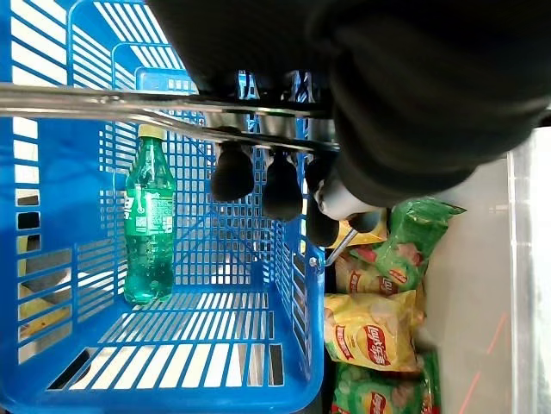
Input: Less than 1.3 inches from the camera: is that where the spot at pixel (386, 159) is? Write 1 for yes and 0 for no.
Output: 0
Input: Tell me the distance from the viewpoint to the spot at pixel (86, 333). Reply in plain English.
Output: The camera is 11.1 inches from the spot at pixel (86, 333).
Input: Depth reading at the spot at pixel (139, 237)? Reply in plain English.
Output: The depth is 11.9 inches.
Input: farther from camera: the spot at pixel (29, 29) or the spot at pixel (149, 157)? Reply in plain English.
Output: Probably the spot at pixel (149, 157).
